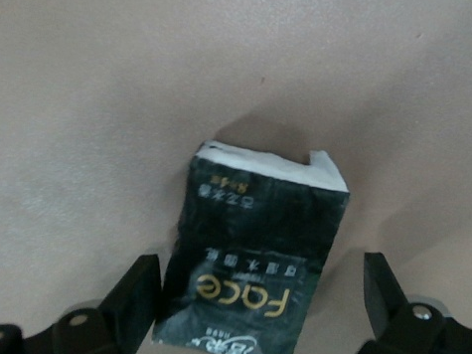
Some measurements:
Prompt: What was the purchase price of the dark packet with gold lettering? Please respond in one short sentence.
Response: The price of the packet cannot be determined from the photo.

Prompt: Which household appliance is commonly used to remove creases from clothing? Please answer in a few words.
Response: A clothes iron.

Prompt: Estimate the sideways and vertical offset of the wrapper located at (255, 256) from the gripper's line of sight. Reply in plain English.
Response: It needs 0.0 inches left and 0.8 inches up.

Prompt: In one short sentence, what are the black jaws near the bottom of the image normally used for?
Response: They are normally used for grasping and releasing objects.

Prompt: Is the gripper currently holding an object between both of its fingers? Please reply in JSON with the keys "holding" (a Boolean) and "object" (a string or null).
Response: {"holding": false, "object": null}

